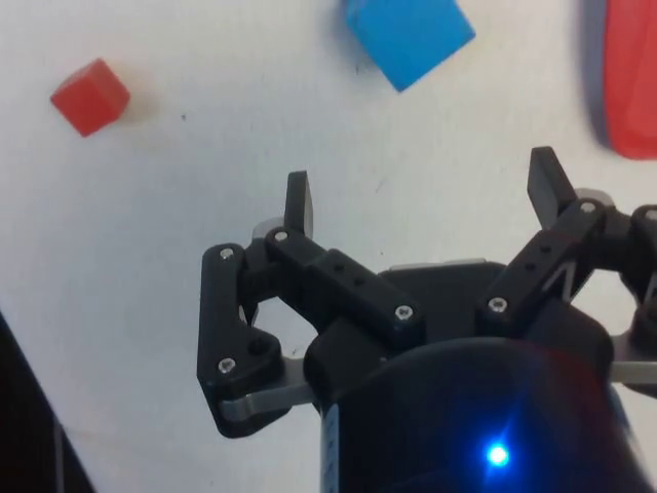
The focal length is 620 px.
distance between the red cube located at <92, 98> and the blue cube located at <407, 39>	18.1 cm
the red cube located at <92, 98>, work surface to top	3.1 cm
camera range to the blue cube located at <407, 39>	31.9 cm
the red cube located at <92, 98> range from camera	36.1 cm
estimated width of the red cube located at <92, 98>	3.8 cm
